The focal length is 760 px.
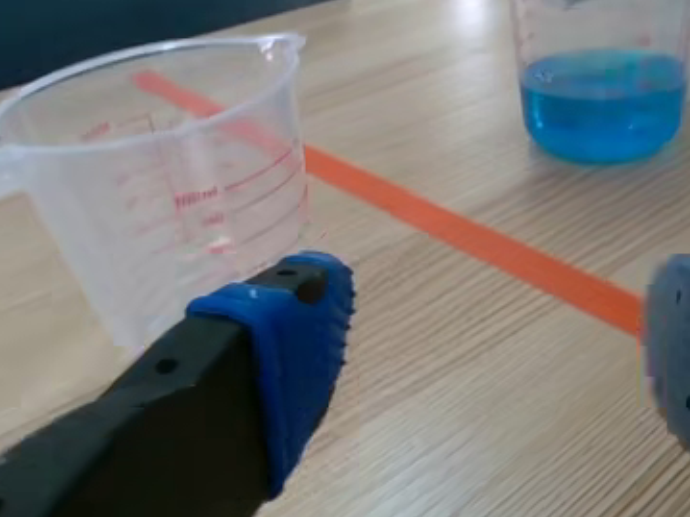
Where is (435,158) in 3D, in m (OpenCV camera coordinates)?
(0.046, -0.050, 0.381)

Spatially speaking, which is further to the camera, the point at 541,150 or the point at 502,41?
the point at 502,41

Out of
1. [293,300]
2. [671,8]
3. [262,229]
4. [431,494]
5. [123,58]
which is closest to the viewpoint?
[293,300]

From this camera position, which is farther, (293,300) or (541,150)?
(541,150)

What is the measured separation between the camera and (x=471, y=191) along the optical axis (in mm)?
343

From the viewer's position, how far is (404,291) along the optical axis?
28.0 centimetres

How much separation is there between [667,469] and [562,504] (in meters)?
0.031

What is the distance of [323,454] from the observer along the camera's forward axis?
213 millimetres

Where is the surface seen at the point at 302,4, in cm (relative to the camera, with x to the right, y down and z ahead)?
(-3.8, -23.4, 71.9)

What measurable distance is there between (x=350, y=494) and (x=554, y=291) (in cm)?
11.2

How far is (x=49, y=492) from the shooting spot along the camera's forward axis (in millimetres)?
74

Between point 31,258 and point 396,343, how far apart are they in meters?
0.180

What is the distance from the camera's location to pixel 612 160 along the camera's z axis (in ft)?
1.123

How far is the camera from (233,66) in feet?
0.880

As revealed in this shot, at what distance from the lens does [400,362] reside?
244 millimetres

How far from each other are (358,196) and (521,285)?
0.106m

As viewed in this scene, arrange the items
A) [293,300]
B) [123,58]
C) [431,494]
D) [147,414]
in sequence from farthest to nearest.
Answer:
[123,58] > [431,494] > [293,300] > [147,414]

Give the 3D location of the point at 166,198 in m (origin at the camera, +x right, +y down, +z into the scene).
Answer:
(-0.048, -0.016, 0.211)

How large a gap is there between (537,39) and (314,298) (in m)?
0.250

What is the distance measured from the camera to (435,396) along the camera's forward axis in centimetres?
22.6

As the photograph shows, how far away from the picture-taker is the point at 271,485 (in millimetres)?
119

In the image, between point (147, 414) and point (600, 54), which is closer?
point (147, 414)

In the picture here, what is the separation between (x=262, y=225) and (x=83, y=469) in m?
0.158
